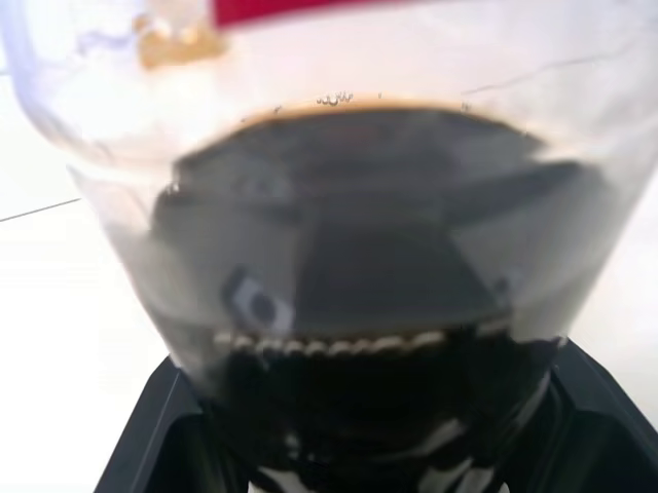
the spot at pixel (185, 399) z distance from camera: 6.7 centimeters.
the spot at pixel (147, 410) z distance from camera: 6.4 centimeters.
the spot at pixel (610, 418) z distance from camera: 6.2 centimeters.
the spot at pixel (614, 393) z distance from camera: 6.5 centimeters.
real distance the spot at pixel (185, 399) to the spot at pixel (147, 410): 0.6 centimeters.
